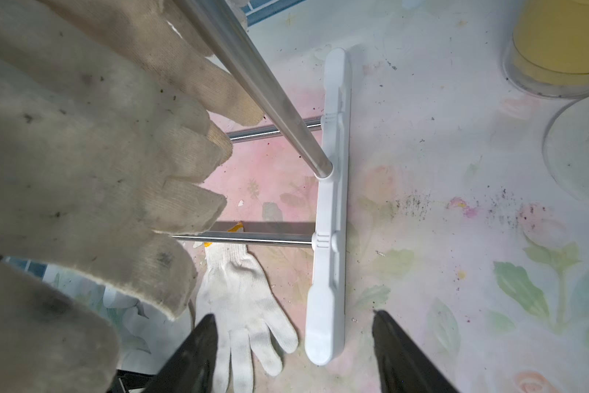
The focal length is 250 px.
How far away from the fingertips is the white glove at (235, 296), in millimeters?
Answer: 282 mm
